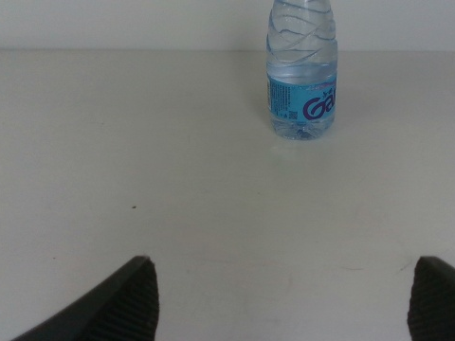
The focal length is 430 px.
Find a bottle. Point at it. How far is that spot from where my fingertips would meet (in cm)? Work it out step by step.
Where the fingertips would meet: pixel (286, 283), depth ≈ 11.9 cm
Bottle: pixel (301, 37), depth ≈ 37.5 cm
Forward = object depth - fingertip depth = 37.5 - 11.9 = 25.6 cm
Right of the fingertips ≈ 2.8 cm
Down from the fingertips ≈ -14.7 cm
Distance = √(forward² + right² + down²) = √(25.6² + 2.8² + (-14.7)²) = 29.7 cm
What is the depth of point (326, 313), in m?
0.27
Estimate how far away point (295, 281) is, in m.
0.29
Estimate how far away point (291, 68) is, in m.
0.39
